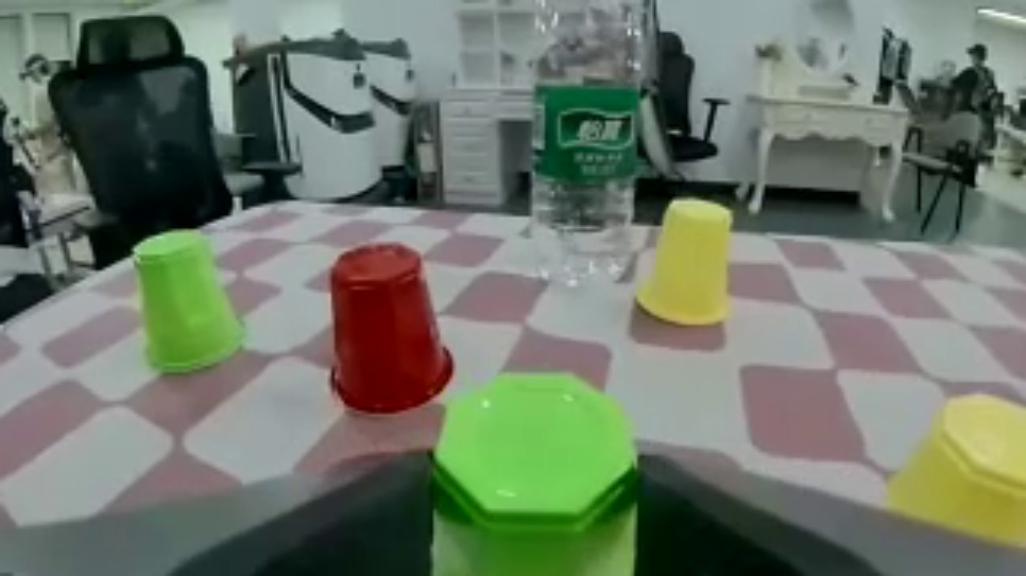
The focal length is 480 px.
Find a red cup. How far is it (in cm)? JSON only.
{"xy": [383, 323], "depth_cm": 23.8}
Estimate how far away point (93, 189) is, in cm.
113.3
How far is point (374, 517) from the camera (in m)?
0.067
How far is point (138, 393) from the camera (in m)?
0.243
